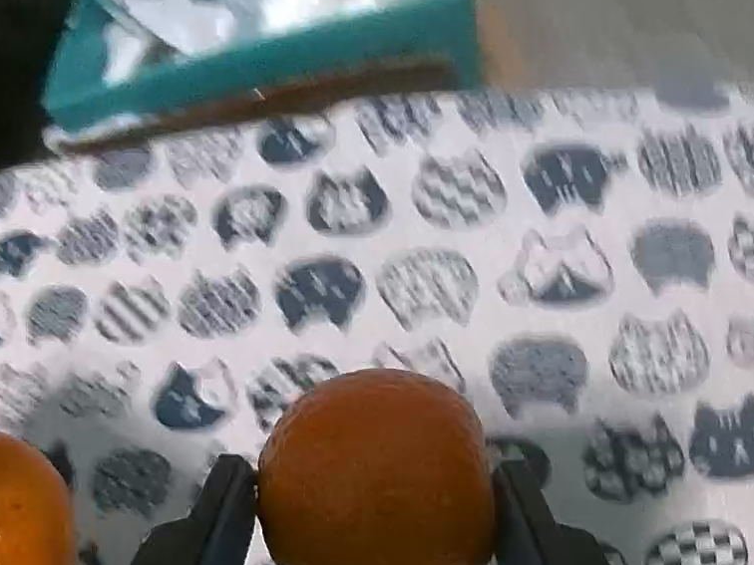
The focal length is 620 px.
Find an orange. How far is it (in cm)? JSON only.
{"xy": [374, 505], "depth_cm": 9.7}
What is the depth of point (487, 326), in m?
0.261
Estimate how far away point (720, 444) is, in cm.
21.1
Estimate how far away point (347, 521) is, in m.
0.098
